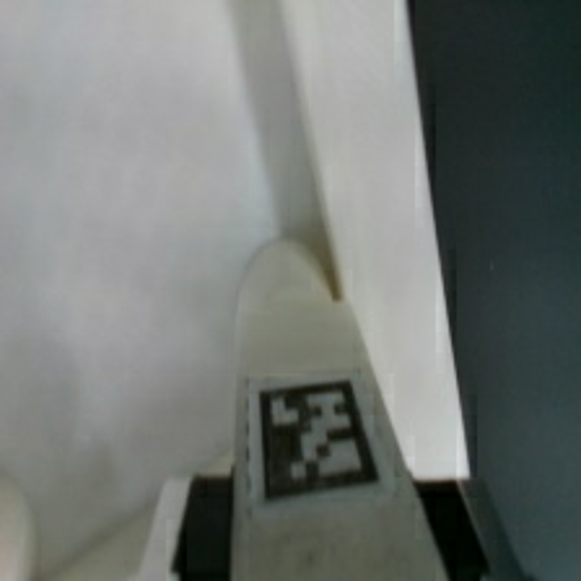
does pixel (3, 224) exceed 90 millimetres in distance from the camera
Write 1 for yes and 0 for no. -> 1
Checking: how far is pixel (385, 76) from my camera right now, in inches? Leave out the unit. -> 4.1
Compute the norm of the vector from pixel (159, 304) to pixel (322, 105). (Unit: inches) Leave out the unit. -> 2.7
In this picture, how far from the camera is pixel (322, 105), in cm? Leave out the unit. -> 10.3
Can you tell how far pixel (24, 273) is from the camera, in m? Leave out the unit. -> 0.130
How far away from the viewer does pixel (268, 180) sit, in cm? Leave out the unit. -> 13.2
